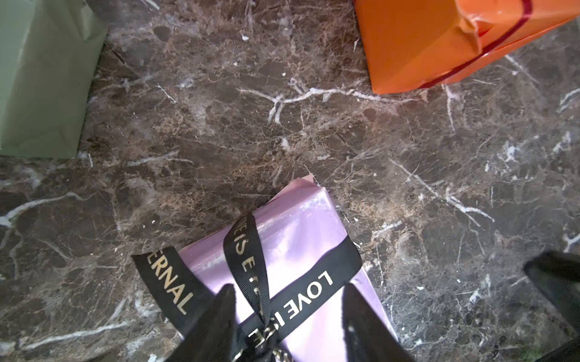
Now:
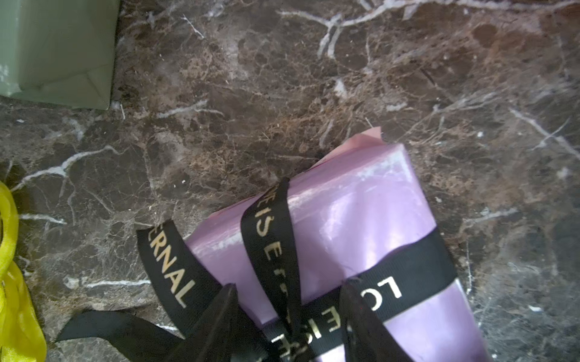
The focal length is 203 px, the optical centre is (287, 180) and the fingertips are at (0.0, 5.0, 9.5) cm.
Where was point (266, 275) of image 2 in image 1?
[243, 283]
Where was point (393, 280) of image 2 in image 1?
[326, 273]
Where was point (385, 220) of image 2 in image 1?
[318, 235]
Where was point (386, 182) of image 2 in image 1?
[317, 211]
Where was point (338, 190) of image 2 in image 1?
[289, 218]
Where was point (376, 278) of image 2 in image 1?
[317, 273]
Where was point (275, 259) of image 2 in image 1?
[250, 270]
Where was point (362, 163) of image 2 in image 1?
[302, 199]
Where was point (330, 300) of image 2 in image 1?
[289, 295]
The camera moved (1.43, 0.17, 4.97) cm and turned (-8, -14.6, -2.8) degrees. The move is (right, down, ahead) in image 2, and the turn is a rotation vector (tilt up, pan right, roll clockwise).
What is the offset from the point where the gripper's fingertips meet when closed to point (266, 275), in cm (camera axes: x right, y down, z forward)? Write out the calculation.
In image 1: (243, 283)
Lens distortion: small, but non-square pixels can throw off triangulation
Depth by eye: about 9.4 cm
Right of the camera: about -1.0 cm
Down from the camera: about 4.1 cm
From the fingertips = (right, down, depth) - fingertips = (-1.0, 4.1, 9.4) - (0.0, 5.0, 9.5) = (-1.0, -0.9, -0.1) cm
Between the fingers? yes
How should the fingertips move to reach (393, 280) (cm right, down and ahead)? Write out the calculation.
In image 1: (326, 273)
Lens distortion: small, but non-square pixels can throw off triangulation
Depth by eye: about 9.5 cm
Right of the camera: about 4.9 cm
Down from the camera: about 4.4 cm
From the fingertips = (right, down, depth) - fingertips = (4.9, 4.4, 9.5) - (0.0, 5.0, 9.5) = (4.9, -0.6, 0.0) cm
Between the fingers? maybe
